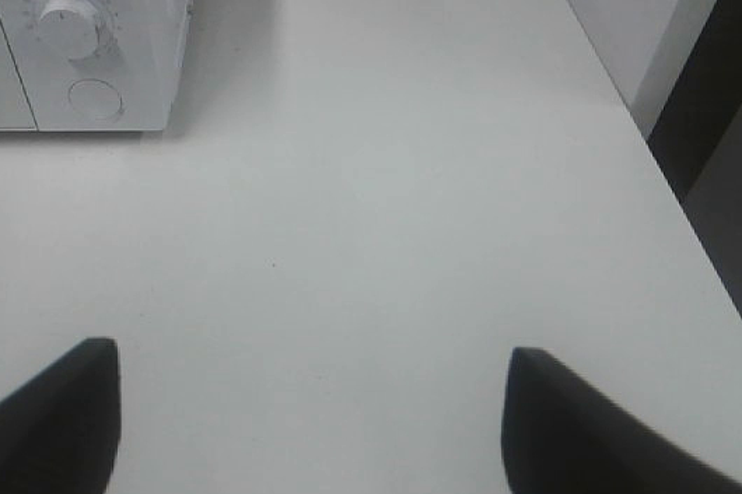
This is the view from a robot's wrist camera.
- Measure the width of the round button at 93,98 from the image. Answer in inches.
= 1.4
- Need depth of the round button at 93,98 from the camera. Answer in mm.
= 486
